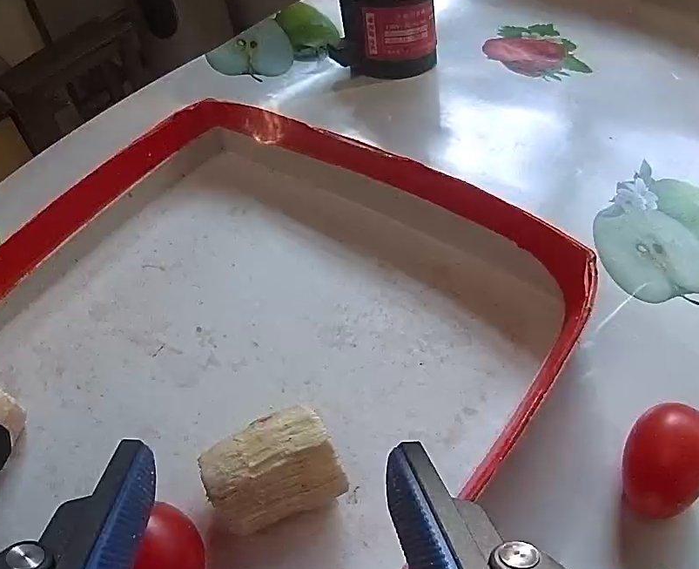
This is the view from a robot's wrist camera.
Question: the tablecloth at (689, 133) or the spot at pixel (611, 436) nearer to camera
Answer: the spot at pixel (611, 436)

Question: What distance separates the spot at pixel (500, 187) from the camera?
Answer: 24.0 centimeters

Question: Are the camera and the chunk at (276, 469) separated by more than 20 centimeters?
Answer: no

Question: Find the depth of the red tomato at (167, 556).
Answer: 12.0 centimeters

